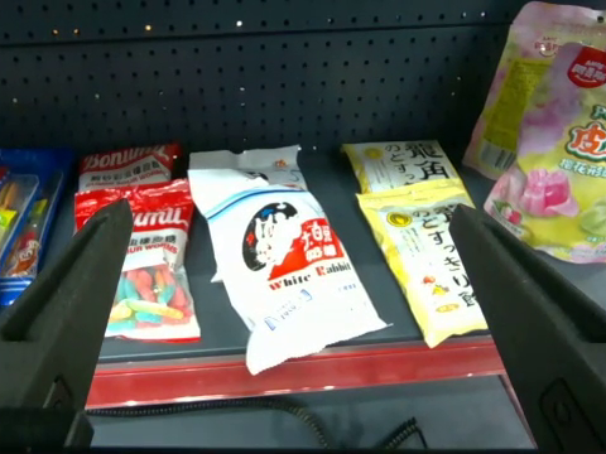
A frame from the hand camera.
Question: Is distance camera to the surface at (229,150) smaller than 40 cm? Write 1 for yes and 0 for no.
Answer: 0

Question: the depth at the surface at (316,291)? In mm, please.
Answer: 356 mm

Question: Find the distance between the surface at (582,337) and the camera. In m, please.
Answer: 0.084 m

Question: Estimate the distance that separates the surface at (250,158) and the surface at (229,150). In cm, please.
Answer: 3.0 cm

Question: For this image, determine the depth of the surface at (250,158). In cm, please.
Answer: 50.1 cm

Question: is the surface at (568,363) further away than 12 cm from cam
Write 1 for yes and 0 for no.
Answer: 0

